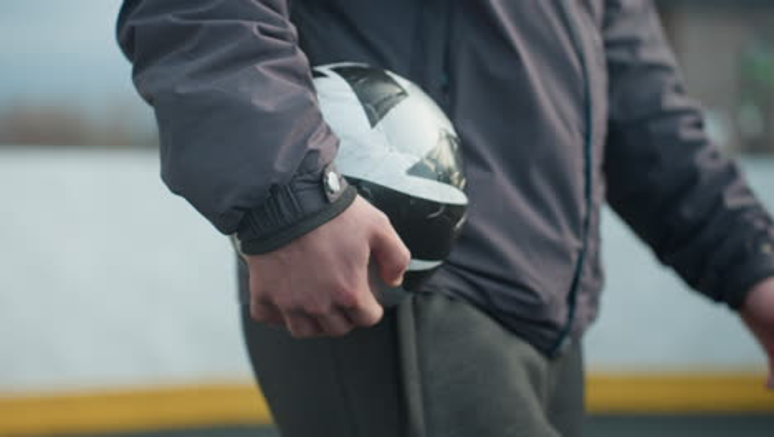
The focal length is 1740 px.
Measured in 3D, the distance from the black and white soccer ball at <397, 158> to the jacket cuff at <295, 211> is 0.6 ft.
Measured point to point, the point at <318, 7> and the point at <425, 7> are 0.3 ft apart.
Seen from the camera, the black and white soccer ball at <397, 158> lies at a depth of 5.0 ft.
The jacket cuff at <295, 211> has a depth from the camera of 4.5 ft.
From where the picture was taken, the point at <318, 7> is about 5.1 ft away.
The camera is separated from the point at <425, 7> by 5.1 ft.
The camera sees the point at <346, 103> at a depth of 5.0 ft.
From the lens, the point at <204, 118> is about 4.5 ft away.
